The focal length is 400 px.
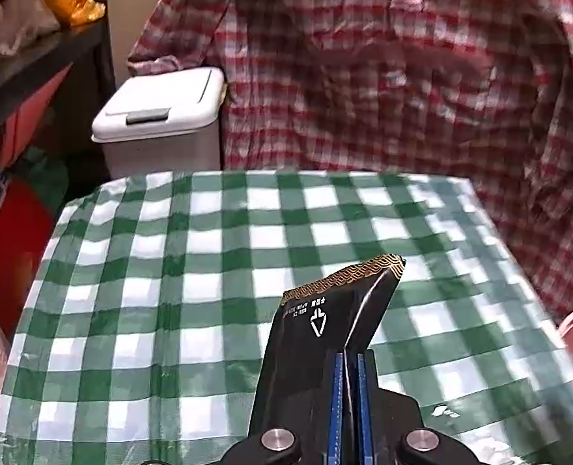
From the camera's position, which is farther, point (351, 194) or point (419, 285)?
point (351, 194)

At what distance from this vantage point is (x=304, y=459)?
0.245 ft

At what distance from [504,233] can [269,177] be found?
1.610 ft

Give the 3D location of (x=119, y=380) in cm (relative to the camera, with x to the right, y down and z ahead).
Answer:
(-12.4, 10.3, 25.7)

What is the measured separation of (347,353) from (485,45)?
598mm

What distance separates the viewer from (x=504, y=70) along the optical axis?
52.2 centimetres

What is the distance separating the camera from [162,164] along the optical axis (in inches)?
22.85

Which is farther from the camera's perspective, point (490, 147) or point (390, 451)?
point (490, 147)

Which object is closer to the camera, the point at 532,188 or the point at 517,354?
the point at 517,354

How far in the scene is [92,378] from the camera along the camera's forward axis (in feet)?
0.845

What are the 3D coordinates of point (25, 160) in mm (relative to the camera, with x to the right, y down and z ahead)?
(-430, -121, 544)

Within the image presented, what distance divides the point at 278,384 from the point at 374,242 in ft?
0.852

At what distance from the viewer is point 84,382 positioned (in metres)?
0.255

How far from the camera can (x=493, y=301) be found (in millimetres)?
310

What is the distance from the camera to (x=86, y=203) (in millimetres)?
415

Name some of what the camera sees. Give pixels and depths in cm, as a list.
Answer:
- white lidded bin (159, 125): 53.2 cm
- red plaid shirt (417, 53): 58.5 cm

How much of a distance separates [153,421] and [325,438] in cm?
20.1

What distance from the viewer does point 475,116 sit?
1.908 feet
